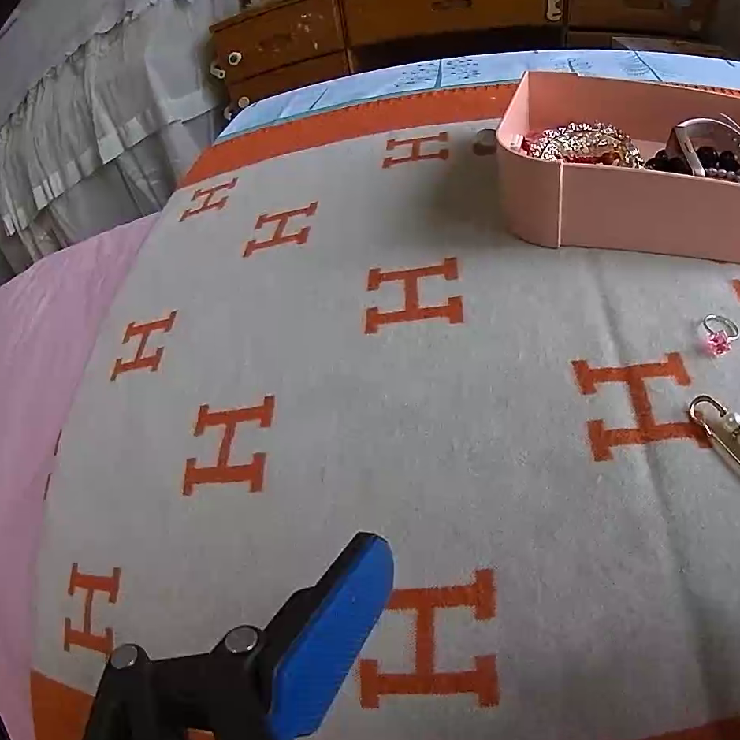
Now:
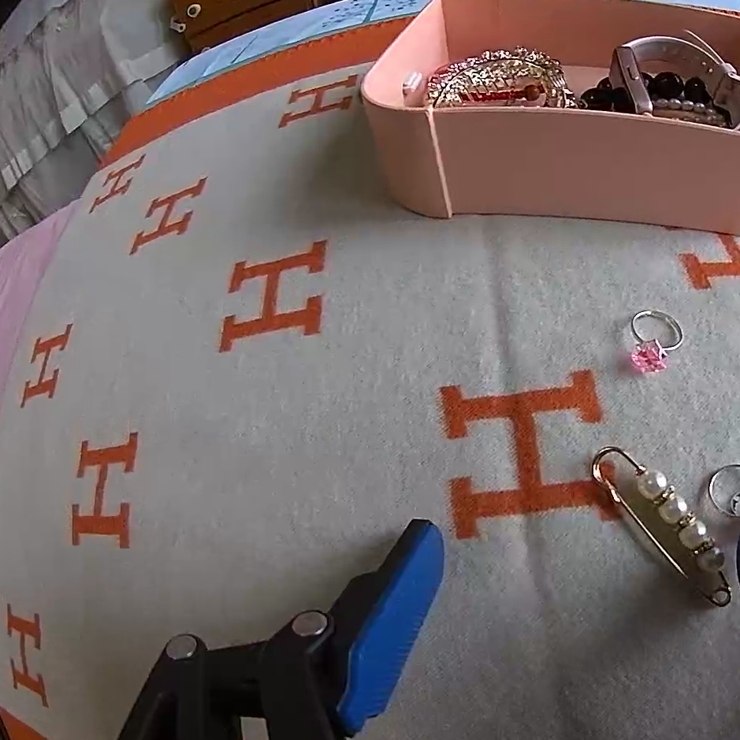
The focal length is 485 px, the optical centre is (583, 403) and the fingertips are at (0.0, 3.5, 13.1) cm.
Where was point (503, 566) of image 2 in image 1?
[632, 479]
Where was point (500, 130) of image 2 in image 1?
[609, 184]
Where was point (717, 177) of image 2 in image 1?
out of view
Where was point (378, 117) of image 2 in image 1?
[512, 165]
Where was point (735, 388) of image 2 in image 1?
out of view
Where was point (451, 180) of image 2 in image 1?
[565, 218]
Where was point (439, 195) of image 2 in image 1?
[553, 230]
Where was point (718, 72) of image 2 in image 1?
out of view
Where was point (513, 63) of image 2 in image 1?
[594, 134]
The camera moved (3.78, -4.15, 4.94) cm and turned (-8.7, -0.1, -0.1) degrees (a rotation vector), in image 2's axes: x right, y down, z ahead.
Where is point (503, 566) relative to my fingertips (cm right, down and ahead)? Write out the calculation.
In image 1: (632, 479)
Lens distortion: small
Without the rotation = (632, 479) rotated by (8.7, 0.1, 0.1) degrees = (632, 405)
Parallax in y = 405 - 566 = -161 px
Pixels from centre = 405 - 403 = 2 px
Depth = (focal length * move down - pixels from centre * move ahead) / parallax = (485 * (-4.15) - 2 * 4.94) / (-161) = (-2012.75 - 9.88) / (-161) = -2022.63 / (-161) = 12.6 cm
Right of the camera ≈ -2.2 cm
Down from the camera ≈ 4.4 cm
Offset = (right, down, depth) - fingertips = (-2.2, 4.4, 12.6) - (0.0, 3.5, 13.1) = (-2.2, 0.9, -0.5) cm
If I closed now, would that point be between the fingertips? maybe
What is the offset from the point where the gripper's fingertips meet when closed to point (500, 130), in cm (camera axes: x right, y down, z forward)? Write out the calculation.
In image 1: (609, 184)
Lens distortion: too large to triangulate
Depth ≈ 13.2 cm
Right of the camera ≈ -2.6 cm
Down from the camera ≈ -8.5 cm
Offset = (right, down, depth) - fingertips = (-2.6, -8.5, 13.2) - (0.0, 3.5, 13.1) = (-2.6, -12.0, 0.1) cm
If I closed now, would that point be between the fingertips? no
